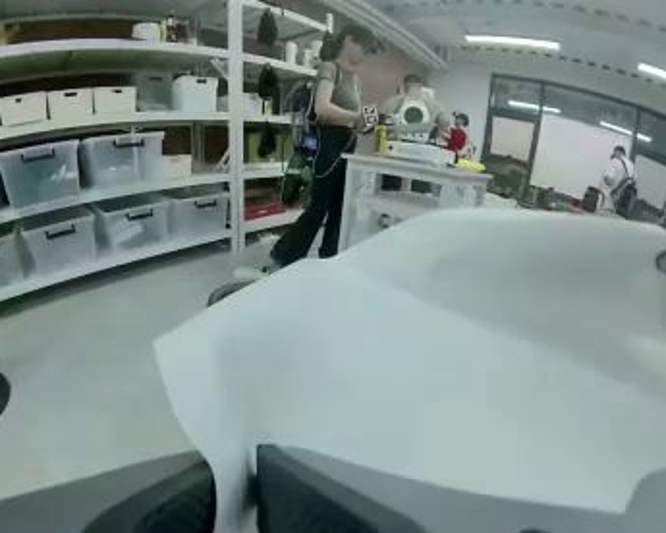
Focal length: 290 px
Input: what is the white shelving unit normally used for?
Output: storing things
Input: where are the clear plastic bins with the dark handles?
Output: they're on the white shelves at the left.
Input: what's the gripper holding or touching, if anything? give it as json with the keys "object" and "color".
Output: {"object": "large thin sheet", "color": "white"}
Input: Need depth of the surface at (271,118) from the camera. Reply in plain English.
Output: Looks like 2.14 meters.
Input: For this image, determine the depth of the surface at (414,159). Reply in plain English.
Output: Maybe 1.43 meters.
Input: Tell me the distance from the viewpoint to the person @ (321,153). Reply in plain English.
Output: Approximately 1.71 meters.
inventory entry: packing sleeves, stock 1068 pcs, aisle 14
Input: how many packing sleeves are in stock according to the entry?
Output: the entry lists 1068 pcs of packing sleeves in stock.
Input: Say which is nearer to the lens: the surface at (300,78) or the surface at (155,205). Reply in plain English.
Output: Going with the surface at (155,205).
